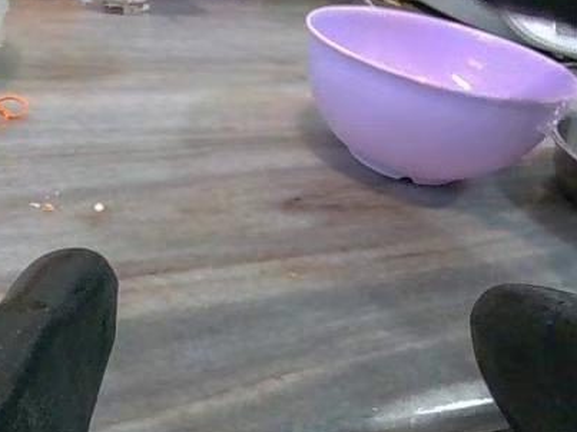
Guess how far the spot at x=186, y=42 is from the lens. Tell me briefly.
That's 43.4 cm.

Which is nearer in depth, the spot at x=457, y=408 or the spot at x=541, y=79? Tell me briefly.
That would be the spot at x=457, y=408.

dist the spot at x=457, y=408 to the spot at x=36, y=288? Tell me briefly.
Roughly 14.4 cm in a straight line.

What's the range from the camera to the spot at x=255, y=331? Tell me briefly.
Looks like 18.8 cm.

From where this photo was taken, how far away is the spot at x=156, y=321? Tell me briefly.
Close to 18.3 cm.

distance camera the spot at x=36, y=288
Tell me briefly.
Roughly 8.0 cm from the viewpoint.

